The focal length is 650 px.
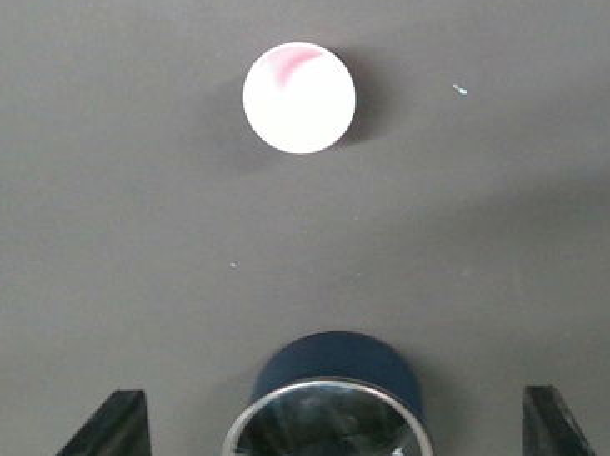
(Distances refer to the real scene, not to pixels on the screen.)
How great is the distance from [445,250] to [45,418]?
41.0 centimetres

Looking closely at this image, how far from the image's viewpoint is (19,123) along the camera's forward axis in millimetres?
552

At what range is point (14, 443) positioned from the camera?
0.665m

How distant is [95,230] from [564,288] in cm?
40.9

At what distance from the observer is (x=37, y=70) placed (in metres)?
0.535

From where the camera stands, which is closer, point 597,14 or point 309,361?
point 597,14

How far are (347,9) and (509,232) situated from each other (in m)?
0.228

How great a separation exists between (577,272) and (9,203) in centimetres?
49.1

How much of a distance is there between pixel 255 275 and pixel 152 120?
0.157 metres

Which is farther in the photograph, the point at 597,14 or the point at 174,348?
the point at 174,348

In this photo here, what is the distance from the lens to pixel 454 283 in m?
0.558

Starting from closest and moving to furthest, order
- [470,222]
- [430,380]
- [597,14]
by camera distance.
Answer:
[597,14]
[470,222]
[430,380]

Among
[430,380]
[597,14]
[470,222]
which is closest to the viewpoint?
[597,14]

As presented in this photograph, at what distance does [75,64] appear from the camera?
0.529 meters

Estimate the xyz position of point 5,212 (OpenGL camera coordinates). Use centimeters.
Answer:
(-25.3, 1.5, -58.1)

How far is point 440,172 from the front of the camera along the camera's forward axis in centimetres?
52.5

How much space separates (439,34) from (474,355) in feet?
0.941

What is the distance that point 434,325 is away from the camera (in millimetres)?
574

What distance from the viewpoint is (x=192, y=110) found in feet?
1.745

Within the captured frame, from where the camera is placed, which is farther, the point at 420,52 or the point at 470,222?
the point at 470,222

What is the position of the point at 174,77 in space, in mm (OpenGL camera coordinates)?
(-103, 121, -524)

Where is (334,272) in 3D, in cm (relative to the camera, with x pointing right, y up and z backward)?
(2.7, -3.8, -56.7)

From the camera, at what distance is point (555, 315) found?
0.558 meters
